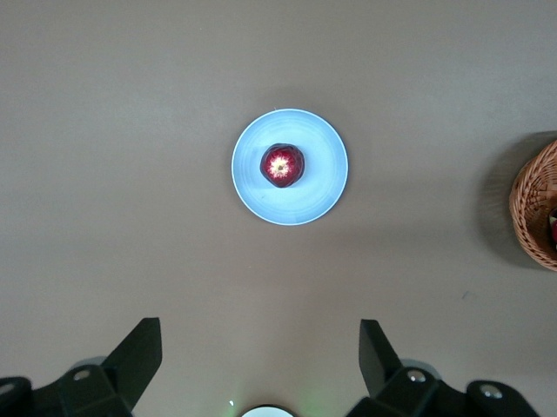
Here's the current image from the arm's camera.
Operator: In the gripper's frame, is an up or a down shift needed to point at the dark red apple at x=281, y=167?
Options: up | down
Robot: up
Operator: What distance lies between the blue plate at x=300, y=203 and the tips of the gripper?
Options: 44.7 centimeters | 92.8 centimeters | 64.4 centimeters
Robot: 44.7 centimeters
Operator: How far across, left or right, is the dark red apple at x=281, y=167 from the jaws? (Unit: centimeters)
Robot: right by 1.0 centimeters
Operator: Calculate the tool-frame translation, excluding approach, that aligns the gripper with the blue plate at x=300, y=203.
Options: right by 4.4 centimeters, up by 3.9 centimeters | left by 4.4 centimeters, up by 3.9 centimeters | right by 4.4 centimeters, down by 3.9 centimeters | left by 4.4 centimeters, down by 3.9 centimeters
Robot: right by 4.4 centimeters, up by 3.9 centimeters
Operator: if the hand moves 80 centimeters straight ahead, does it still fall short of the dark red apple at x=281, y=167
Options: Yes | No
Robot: No
